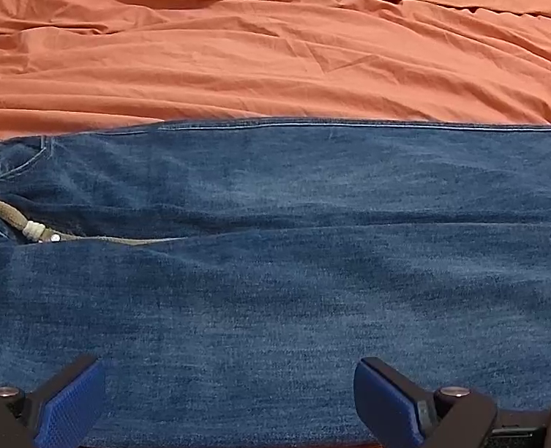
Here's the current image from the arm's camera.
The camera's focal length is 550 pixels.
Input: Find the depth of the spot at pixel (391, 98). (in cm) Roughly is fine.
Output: around 66 cm
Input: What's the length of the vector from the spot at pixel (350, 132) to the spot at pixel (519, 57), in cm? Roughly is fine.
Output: around 42 cm
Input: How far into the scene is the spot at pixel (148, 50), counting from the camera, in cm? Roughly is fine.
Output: around 81 cm
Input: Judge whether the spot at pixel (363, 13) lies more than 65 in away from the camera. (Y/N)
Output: N
